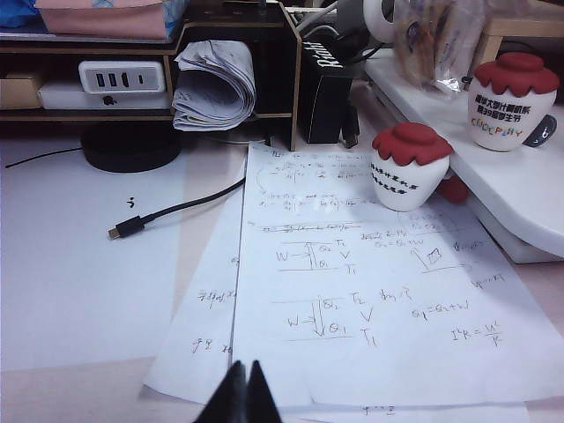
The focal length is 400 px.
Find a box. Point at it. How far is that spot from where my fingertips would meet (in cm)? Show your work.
Where the fingertips would meet: pixel (249, 366), depth ≈ 9.6 cm
Box: pixel (326, 79), depth ≈ 43.3 cm
Ahead = object depth − fingertip depth = 43.3 − 9.6 = 33.7 cm
Right of the fingertips ≈ 5.1 cm
Down from the fingertips ≈ -17.8 cm
Distance = √(ahead² + right² + down²) = √(33.7² + 5.1² + (-17.8)²) = 38.5 cm
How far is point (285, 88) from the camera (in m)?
0.463
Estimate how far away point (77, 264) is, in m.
0.296
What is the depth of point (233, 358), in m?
0.240
